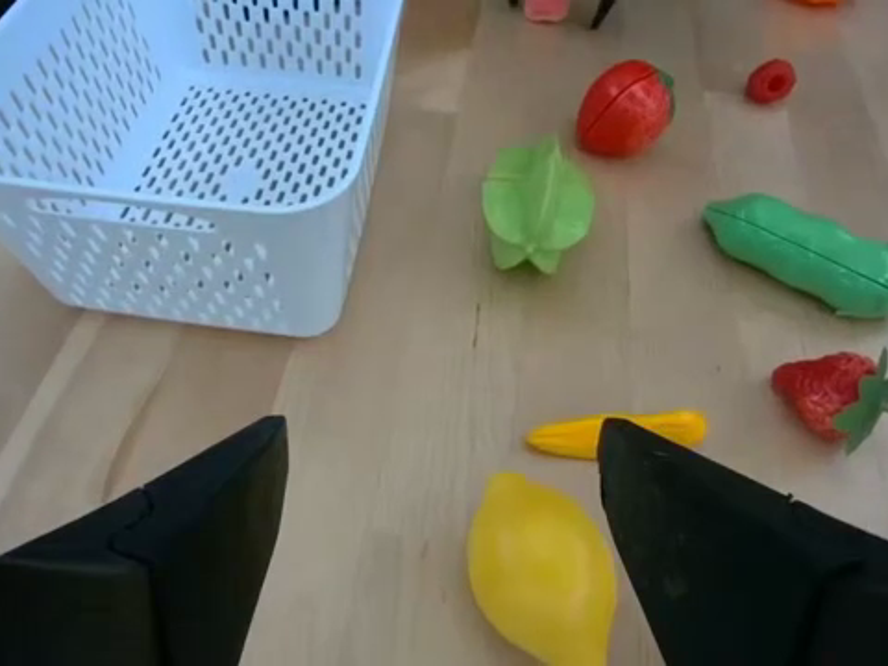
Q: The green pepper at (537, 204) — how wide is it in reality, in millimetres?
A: 49 millimetres
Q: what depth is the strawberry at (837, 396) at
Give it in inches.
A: 9 inches
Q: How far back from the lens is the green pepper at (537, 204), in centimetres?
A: 25 centimetres
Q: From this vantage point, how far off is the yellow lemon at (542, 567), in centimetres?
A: 17 centimetres
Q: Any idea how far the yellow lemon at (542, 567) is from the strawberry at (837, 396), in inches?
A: 5 inches
